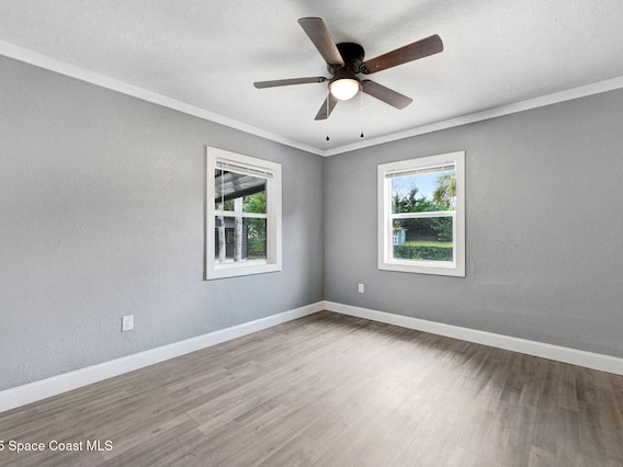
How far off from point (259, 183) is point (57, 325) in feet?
8.15

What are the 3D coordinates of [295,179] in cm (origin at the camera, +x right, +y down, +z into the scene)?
(-23, -78, 424)

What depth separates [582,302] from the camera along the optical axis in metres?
2.64

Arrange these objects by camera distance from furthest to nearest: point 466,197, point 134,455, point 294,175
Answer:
point 294,175, point 466,197, point 134,455

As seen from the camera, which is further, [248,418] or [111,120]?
[111,120]

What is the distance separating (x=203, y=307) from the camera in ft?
10.4

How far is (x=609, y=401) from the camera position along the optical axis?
6.82 ft

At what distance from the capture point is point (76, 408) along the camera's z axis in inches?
81.3

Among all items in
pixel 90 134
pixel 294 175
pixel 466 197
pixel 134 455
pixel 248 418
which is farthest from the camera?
pixel 294 175

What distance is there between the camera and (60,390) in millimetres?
2247

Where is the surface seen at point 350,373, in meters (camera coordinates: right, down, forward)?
(0.34, 1.22, 2.56)

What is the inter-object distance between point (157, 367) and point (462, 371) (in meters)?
2.73

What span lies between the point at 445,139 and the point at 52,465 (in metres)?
4.23

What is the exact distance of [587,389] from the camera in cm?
225

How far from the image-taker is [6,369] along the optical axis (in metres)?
2.07

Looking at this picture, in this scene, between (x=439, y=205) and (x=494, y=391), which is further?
(x=439, y=205)

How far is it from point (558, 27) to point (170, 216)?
338 centimetres

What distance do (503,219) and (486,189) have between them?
379mm

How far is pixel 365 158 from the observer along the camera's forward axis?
423cm

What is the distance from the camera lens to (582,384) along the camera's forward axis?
2.33m

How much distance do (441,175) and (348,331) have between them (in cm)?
225

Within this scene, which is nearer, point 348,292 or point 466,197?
point 466,197

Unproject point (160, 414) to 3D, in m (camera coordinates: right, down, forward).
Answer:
(-1.01, 1.22, 1.98)
